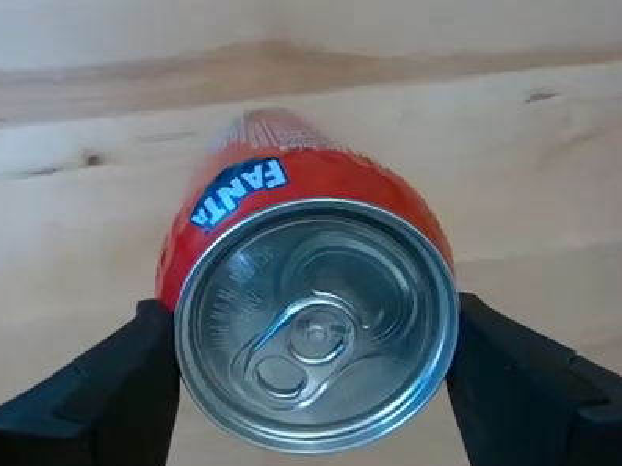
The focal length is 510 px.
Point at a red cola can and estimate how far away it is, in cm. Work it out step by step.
Location: (307, 286)
Opposite edges: (175, 223), (442, 378)
Apparent span = sqrt((442 - 175)^2 + (378 - 223)^2) = 309 px
Actual span: about 6.0 cm
Depth = focal length * actual span / apparent span = 510 * 6.0 / 309 = 9.9 cm
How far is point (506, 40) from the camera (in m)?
0.214
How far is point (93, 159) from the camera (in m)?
0.215
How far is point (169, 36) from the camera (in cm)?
20.1
